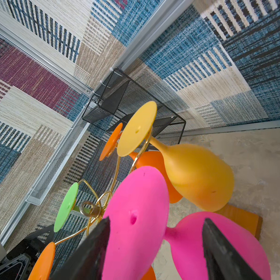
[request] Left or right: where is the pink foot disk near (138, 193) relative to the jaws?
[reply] left
